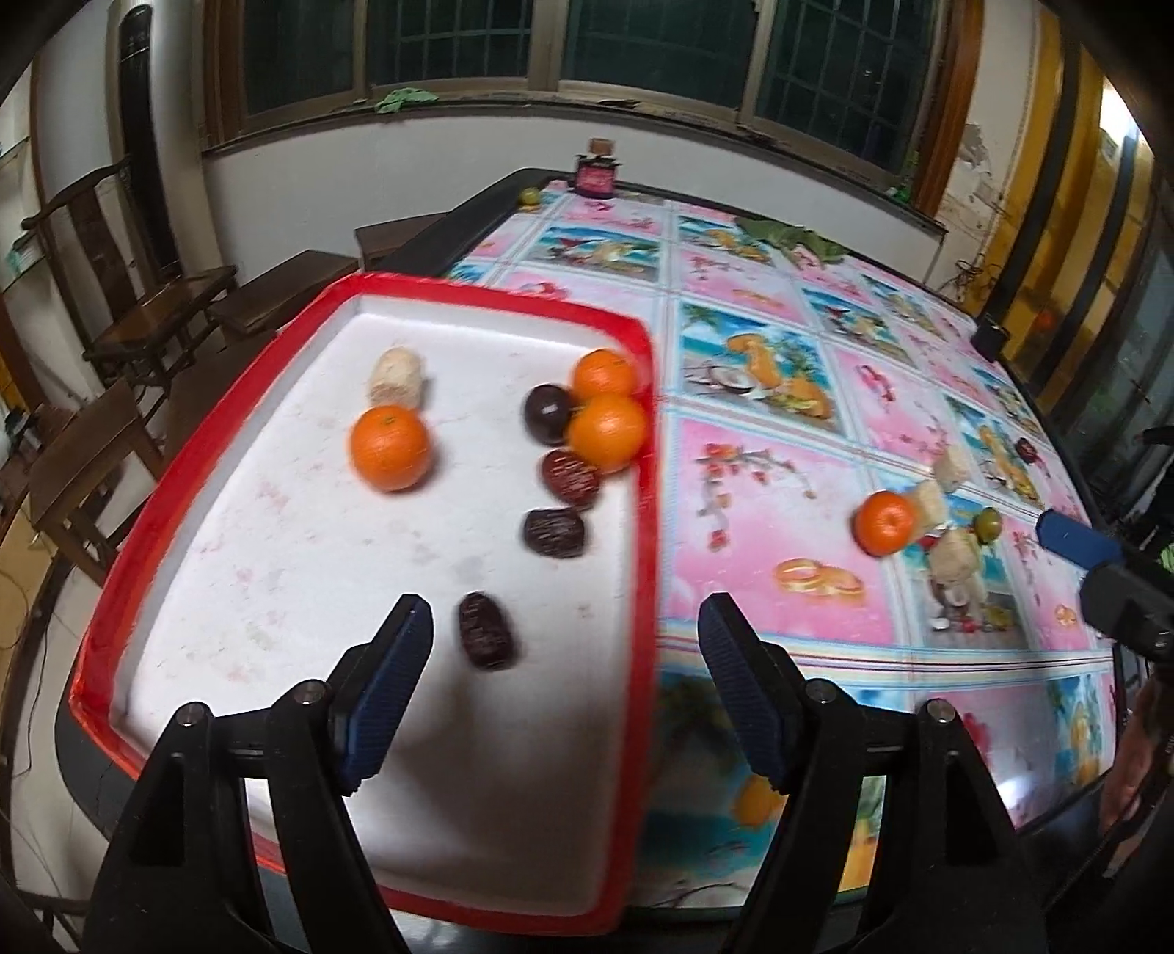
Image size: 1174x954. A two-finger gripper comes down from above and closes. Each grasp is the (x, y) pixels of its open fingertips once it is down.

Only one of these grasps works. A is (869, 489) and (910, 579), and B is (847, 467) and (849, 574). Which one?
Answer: A

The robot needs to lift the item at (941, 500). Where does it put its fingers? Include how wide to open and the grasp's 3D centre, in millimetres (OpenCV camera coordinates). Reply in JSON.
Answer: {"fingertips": [[886, 481], [908, 591]], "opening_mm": 79, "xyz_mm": [189, 29, 205]}

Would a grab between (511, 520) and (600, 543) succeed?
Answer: Yes

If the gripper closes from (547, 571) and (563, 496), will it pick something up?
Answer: No

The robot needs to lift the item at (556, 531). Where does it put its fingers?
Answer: [[538, 503], [569, 578]]

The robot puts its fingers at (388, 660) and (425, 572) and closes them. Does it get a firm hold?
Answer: No

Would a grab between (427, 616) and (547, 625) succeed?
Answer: Yes

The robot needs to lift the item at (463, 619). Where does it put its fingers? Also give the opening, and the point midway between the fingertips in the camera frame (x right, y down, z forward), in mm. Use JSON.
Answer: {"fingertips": [[429, 637], [542, 638]], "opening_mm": 40, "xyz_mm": [-28, 56, 152]}

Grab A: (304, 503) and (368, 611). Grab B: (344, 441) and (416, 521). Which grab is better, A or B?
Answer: B

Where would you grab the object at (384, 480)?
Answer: [[332, 483], [457, 451]]

